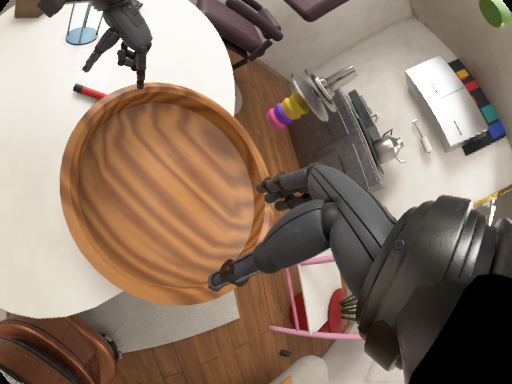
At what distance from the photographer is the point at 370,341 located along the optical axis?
34mm

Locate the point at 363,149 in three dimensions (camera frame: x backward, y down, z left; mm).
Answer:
(-1735, -450, -1137)

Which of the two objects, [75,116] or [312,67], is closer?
[75,116]

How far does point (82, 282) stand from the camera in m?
0.17

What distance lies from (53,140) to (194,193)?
0.30 m

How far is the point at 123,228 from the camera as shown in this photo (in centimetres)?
23.0

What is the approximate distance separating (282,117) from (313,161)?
56.36 inches

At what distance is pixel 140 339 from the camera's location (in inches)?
23.98

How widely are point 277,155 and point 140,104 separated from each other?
6.019ft

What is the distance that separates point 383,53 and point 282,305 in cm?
371.9

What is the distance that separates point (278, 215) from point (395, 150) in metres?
1.46

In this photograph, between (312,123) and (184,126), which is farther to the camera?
(312,123)

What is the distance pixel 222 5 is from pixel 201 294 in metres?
2.07

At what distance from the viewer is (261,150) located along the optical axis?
185.3 centimetres

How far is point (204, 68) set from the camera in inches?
20.24

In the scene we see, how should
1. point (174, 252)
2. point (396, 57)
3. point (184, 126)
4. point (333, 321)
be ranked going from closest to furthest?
point (174, 252), point (184, 126), point (333, 321), point (396, 57)

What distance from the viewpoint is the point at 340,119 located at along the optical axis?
190.9 centimetres

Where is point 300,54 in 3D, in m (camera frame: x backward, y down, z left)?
(-2.569, -2.357, -0.763)

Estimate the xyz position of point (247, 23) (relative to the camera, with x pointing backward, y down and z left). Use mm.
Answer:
(-1293, -1614, 81)

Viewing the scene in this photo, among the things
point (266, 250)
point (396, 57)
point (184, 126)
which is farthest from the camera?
point (396, 57)

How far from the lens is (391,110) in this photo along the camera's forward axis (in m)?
2.00

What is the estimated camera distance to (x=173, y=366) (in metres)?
0.65

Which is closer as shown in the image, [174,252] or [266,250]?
[266,250]
